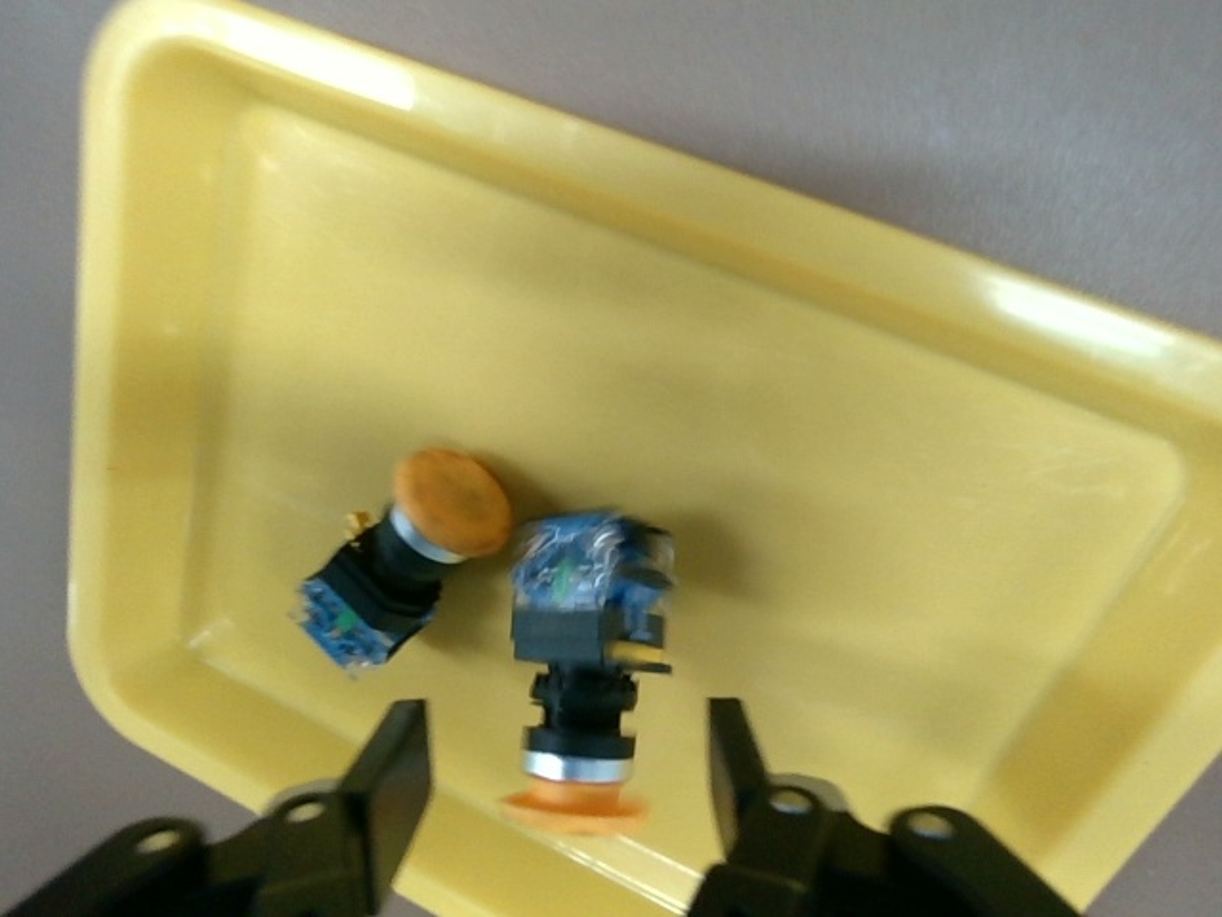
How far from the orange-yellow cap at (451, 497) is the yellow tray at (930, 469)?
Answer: About 0.14 meters
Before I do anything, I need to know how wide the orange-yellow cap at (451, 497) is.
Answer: About 0.04 meters
